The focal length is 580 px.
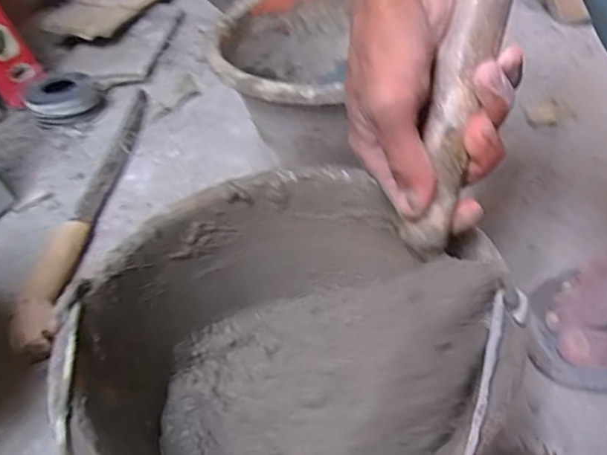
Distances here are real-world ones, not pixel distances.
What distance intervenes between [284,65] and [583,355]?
428 millimetres

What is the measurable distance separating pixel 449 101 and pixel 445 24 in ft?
0.126

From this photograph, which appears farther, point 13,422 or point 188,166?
point 188,166

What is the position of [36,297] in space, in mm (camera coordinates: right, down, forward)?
(-232, 61, 520)

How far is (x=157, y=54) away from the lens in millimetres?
861

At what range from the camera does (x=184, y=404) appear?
14.33 inches

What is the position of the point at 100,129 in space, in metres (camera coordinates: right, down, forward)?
(-0.255, -0.123, 0.743)

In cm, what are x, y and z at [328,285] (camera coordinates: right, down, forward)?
(1.9, 4.3, 43.4)

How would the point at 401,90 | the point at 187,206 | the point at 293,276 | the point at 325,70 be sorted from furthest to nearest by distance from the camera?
the point at 325,70 > the point at 293,276 > the point at 187,206 > the point at 401,90

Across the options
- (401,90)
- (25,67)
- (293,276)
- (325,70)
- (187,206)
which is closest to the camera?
(401,90)

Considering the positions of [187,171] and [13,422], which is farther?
[187,171]

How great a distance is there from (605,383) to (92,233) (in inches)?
19.30

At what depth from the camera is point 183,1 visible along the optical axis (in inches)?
39.28

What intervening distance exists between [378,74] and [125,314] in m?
0.206

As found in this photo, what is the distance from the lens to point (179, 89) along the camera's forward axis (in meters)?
0.807

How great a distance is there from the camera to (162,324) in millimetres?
383

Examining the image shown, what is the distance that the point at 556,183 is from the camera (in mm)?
591

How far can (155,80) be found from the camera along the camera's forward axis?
81.6 centimetres

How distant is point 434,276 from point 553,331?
0.677 feet

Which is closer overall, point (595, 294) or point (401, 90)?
point (401, 90)

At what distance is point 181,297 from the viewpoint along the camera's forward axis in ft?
1.294

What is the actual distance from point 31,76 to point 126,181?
24.7 centimetres

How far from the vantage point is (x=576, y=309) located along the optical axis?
0.444 m
